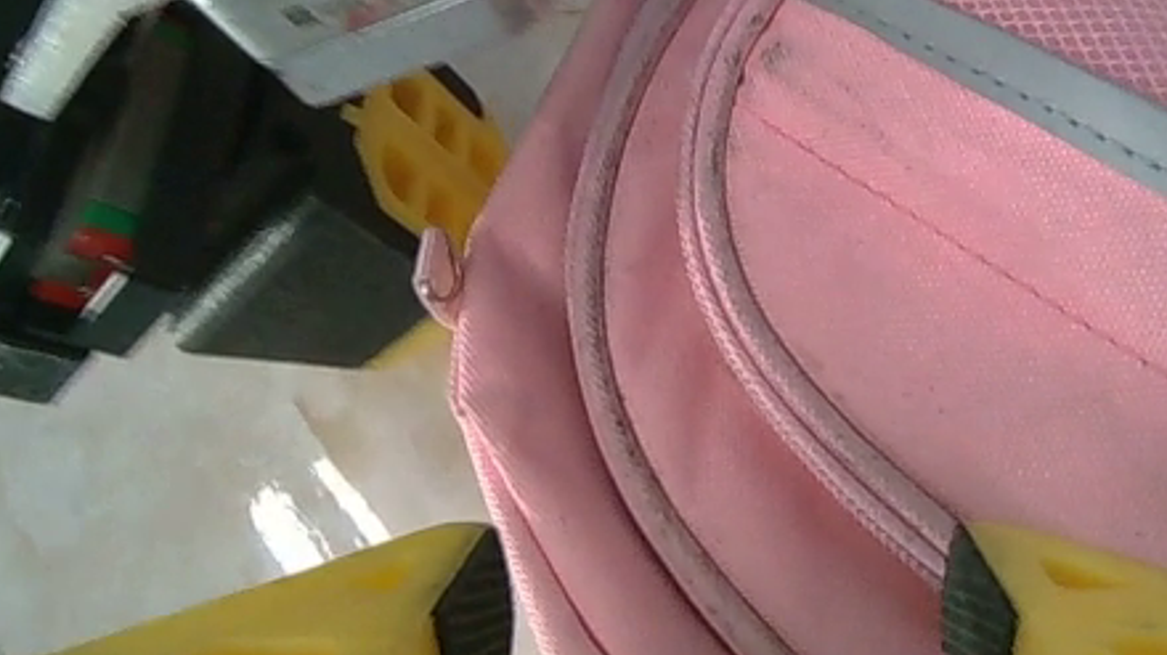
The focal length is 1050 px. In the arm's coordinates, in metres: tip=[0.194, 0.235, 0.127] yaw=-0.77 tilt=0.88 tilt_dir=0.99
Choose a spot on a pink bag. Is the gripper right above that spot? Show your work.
Pink bag: pixel (1048, 141)
Spot straight below the gripper: (809, 591)
Error right in the image ≈ 0.037 m
Error up in the image ≈ 0.055 m
Image right, in the arm's axes = (cos(yaw), sin(yaw)) = (cos(-0.77), sin(-0.77)) = (0.718, -0.696)
Image up, in the arm's axes = (-sin(yaw), cos(yaw)) = (0.696, 0.718)
Move = error right × image right + error up × image up = 0.037 × (0.718, -0.696) + 0.055 × (0.696, 0.718) = (0.065, 0.014) m
Goal = tip + move = (0.194, 0.235) + (0.065, 0.014) = (0.259, 0.249) m
Distance to move = √(0.065² + 0.014²) = 0.066 m
Lined up (within 0.02 m)? 0.066 ≥ 0.02, so no
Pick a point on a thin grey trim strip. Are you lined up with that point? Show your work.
Thin grey trim strip: pixel (1014, 70)
Spot straight below the gripper: (809, 591)
Error right in the image ≈ 0.034 m
Error up in the image ≈ 0.066 m
Image right, in the arm's axes = (cos(yaw), sin(yaw)) = (cos(-0.77), sin(-0.77)) = (0.718, -0.696)
Image up, in the arm's axes = (-sin(yaw), cos(yaw)) = (0.696, 0.718)
Move = error right × image right + error up × image up = 0.034 × (0.718, -0.696) + 0.066 × (0.696, 0.718) = (0.070, 0.024) m
Goal = tip + move = (0.194, 0.235) + (0.070, 0.024) = (0.264, 0.259) m
Distance to move = √(0.070² + 0.024²) = 0.074 m
Lined up (within 0.02 m)? 0.074 ≥ 0.02, so no
